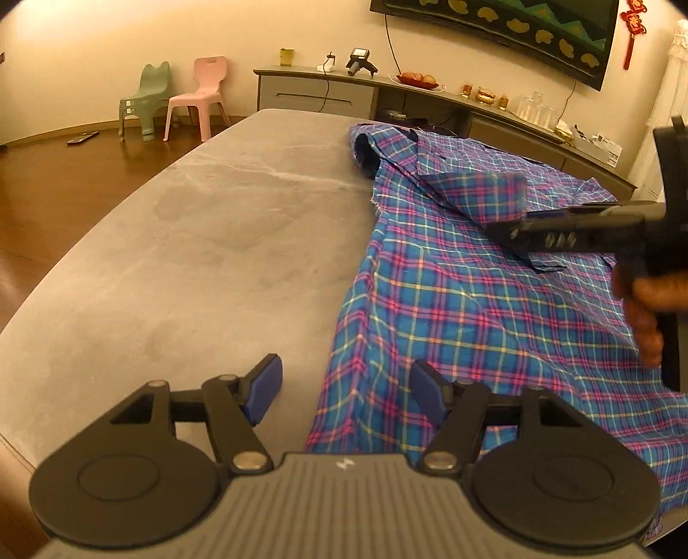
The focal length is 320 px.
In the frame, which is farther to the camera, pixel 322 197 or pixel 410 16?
pixel 410 16

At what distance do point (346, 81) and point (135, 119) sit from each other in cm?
165.5

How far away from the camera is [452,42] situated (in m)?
1.307

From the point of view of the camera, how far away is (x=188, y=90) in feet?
5.557

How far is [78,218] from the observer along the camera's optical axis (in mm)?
1062

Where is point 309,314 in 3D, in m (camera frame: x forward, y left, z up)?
(0.192, 0.023, -0.015)

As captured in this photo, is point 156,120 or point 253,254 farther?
point 156,120

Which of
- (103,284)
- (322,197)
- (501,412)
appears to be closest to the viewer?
(501,412)

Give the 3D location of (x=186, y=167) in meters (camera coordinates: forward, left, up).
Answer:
(0.318, 0.187, 0.140)

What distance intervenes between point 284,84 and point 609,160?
198.5cm

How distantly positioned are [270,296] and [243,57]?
2.059 metres

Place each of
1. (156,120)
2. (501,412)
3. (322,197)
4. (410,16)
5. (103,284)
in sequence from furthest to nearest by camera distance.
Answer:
(156,120)
(410,16)
(322,197)
(103,284)
(501,412)

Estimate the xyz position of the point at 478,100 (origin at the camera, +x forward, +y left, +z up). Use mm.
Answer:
(1471, -739, 1067)

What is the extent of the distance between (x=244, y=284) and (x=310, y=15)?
1.926 m

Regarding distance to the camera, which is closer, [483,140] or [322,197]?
[322,197]

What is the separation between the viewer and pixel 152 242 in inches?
8.63

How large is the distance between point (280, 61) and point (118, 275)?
6.344 ft

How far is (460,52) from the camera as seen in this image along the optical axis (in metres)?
1.339

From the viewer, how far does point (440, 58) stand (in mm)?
1390

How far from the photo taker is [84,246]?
203mm

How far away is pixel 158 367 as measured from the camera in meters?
0.148

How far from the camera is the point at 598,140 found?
1.377 m

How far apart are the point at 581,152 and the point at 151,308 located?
6.695ft
